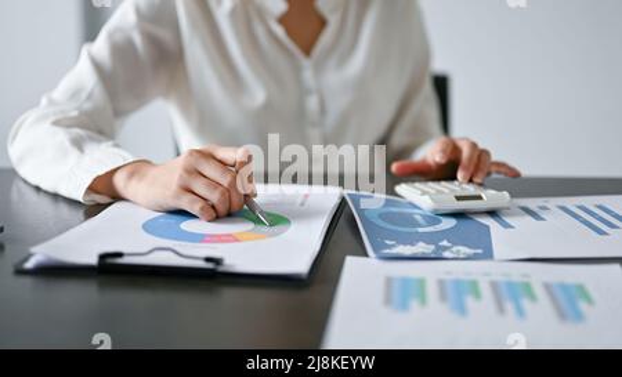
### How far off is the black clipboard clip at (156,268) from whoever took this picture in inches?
28.1 in.

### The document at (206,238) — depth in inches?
30.9 in.

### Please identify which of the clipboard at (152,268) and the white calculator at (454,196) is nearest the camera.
The clipboard.

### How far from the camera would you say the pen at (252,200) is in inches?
34.0 in.

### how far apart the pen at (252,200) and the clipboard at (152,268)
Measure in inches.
6.7 in.

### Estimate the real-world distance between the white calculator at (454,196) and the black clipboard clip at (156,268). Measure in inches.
12.2 in.

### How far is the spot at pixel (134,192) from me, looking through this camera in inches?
35.3 in.

